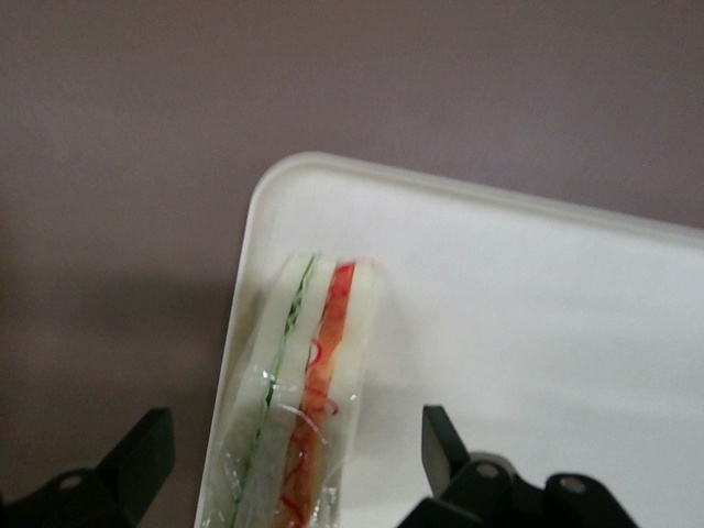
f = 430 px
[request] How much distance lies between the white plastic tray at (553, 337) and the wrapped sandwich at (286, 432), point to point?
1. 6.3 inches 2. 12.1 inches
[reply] 1. 6.3 inches
